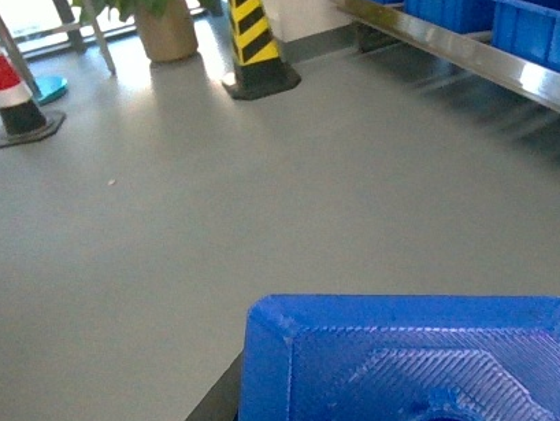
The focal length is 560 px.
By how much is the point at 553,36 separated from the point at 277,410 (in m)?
1.726

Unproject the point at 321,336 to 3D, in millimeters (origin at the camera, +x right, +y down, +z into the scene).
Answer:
(5, 16, 70)

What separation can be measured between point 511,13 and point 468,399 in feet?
6.014

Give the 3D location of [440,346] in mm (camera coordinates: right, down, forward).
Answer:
(19, 16, 63)

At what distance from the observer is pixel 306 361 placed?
69 millimetres

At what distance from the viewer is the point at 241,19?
2.525 m

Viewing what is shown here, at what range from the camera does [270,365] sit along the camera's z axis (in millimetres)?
71

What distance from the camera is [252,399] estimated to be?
70 millimetres

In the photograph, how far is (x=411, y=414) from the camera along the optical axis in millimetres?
62

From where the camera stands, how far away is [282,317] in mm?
73

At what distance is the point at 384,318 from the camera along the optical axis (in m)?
0.067

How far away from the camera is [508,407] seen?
0.203 feet

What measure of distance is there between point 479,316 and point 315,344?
2.1 cm

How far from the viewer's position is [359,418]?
64 millimetres

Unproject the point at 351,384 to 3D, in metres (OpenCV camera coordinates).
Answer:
(0.009, 0.021, 0.065)
